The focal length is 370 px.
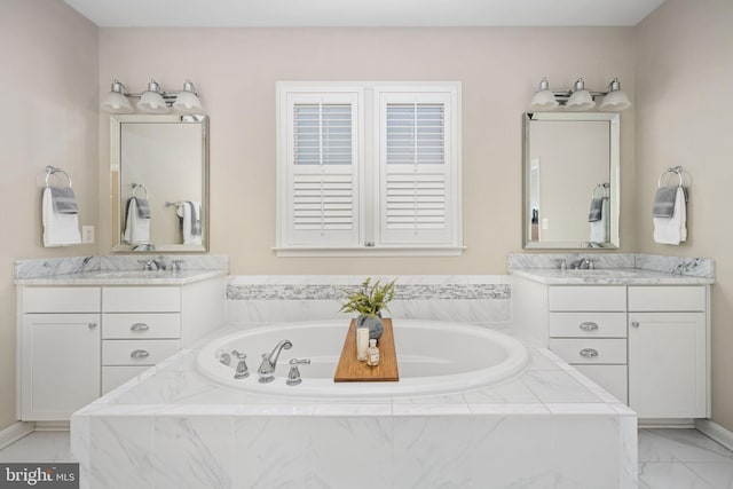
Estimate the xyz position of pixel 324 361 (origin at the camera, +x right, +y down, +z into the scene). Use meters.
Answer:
(-0.27, 0.75, 2.38)

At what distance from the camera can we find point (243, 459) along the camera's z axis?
1206mm

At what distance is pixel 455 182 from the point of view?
2650 millimetres

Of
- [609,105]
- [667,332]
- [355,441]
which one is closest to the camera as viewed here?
[355,441]

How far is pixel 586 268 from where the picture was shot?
266 cm

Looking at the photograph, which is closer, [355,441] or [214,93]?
[355,441]

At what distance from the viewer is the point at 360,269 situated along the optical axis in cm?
269

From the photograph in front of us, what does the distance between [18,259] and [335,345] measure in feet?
6.40

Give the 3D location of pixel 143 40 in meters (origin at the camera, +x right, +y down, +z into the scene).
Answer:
(-1.62, -1.48, 2.68)

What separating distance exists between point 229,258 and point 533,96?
249 cm

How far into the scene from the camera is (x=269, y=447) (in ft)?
3.97

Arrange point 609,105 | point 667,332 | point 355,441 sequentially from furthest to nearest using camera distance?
point 609,105 > point 667,332 > point 355,441

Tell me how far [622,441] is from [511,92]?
2.27 metres

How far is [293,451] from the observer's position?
1.21 m

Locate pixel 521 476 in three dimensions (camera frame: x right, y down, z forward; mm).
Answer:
(507, 759, 1205)

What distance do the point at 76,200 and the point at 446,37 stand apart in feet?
9.13

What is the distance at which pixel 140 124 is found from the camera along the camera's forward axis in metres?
2.69

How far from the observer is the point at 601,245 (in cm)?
268

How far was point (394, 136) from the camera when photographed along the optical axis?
8.67 feet

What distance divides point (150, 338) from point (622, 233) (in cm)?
325

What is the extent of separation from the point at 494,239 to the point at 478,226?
0.15m

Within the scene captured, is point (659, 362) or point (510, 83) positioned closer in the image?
point (659, 362)
